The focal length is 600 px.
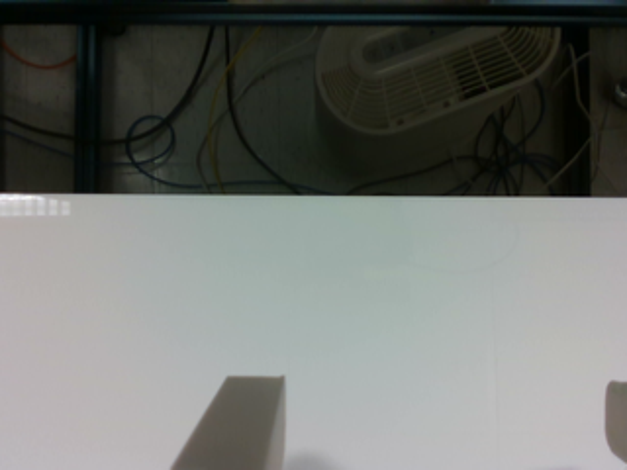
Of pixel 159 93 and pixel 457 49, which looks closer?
pixel 457 49

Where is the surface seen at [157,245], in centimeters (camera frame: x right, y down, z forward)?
(-11.9, 0.9, 45.4)

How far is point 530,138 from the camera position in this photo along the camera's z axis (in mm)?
1407

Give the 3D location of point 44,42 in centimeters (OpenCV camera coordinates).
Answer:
(-65.9, -46.6, 147.3)

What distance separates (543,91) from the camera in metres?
1.41

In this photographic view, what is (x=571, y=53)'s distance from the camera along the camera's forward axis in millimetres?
1391

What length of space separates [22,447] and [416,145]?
33.63 inches

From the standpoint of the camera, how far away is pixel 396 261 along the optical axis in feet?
1.48

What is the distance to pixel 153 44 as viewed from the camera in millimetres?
1462

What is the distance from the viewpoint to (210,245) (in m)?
0.45

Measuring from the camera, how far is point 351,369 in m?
0.45

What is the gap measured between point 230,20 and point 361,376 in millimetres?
301

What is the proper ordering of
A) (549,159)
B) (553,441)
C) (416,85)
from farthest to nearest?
(549,159) > (416,85) > (553,441)

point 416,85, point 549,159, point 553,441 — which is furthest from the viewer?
point 549,159

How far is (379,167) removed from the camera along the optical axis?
1298 millimetres

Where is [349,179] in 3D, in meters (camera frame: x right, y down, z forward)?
(0.082, -0.130, 1.428)

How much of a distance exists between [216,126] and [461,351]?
43.56 inches

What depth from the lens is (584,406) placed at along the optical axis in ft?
1.47

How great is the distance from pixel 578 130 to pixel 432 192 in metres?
0.35

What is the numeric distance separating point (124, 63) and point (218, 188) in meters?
0.38

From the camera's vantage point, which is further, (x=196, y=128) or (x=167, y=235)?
(x=196, y=128)

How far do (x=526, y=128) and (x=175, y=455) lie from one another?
1.20 m

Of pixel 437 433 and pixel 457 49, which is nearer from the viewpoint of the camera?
pixel 437 433
